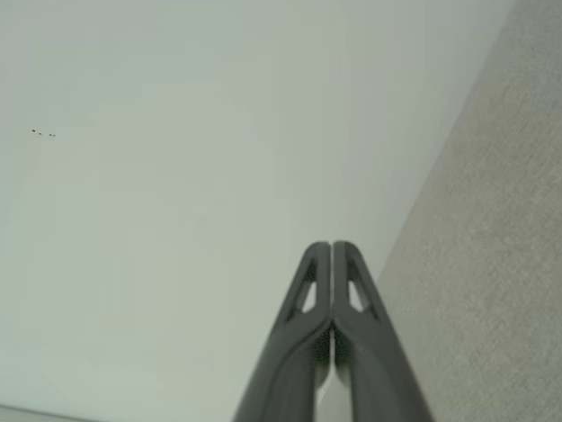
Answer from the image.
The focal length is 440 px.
Q1. Work out whether the surface at (410, 171) or the surface at (187, 400) is the more distant one.
A1. the surface at (187, 400)

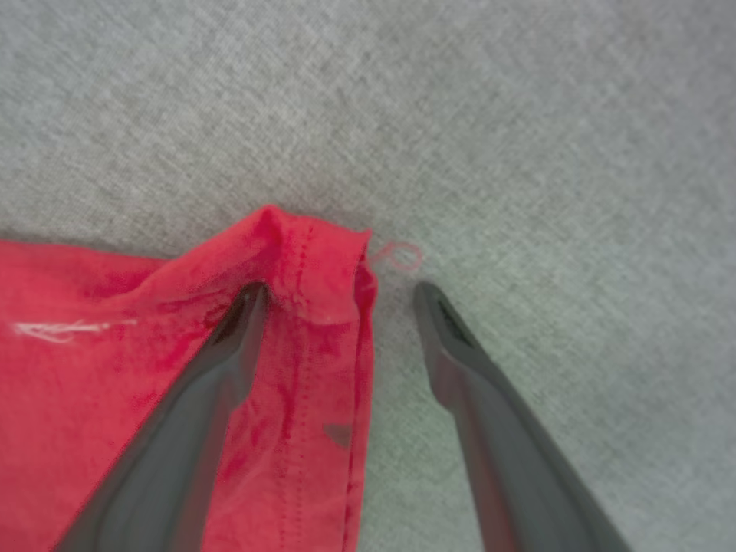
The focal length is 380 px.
Q2. Work out whether the surface at (656, 471) or the surface at (508, 319) is the more distant one.
A2. the surface at (656, 471)

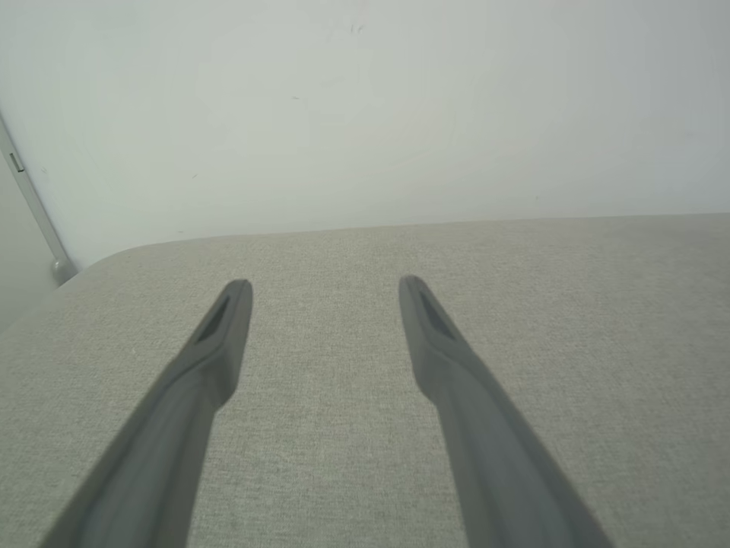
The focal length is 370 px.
Q3. Work out whether the surface at (695, 527) or the surface at (528, 217) is the more distant one.
A3. the surface at (528, 217)

